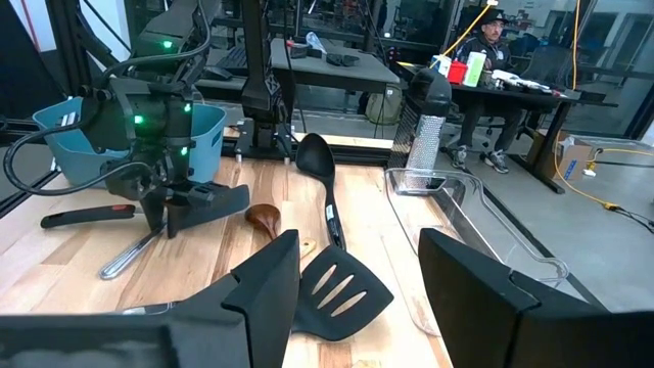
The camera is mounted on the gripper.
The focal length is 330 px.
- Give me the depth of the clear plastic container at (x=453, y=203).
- Somewhere near 66.6 centimeters.
